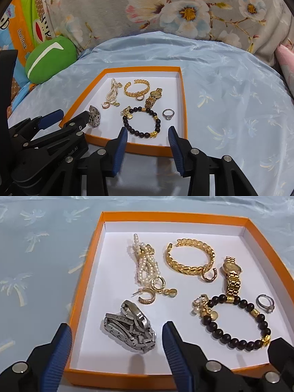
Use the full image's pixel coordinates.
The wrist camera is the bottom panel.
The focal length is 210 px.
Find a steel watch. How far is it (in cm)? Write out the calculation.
Location: (130, 331)
Endpoints: (117, 314), (151, 349)
Size in pixels = √((151 − 117)² + (349 − 314)²) = 49 px
Real size ≈ 3.9 cm
Distance = focal length × real size ÷ size in pixels = 210 × 3.9 ÷ 49 = 16.7 cm
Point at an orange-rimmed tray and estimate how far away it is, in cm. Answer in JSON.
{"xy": [184, 314], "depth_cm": 17.7}
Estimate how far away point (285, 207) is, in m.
0.303
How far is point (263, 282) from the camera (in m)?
0.196
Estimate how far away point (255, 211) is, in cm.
31.3
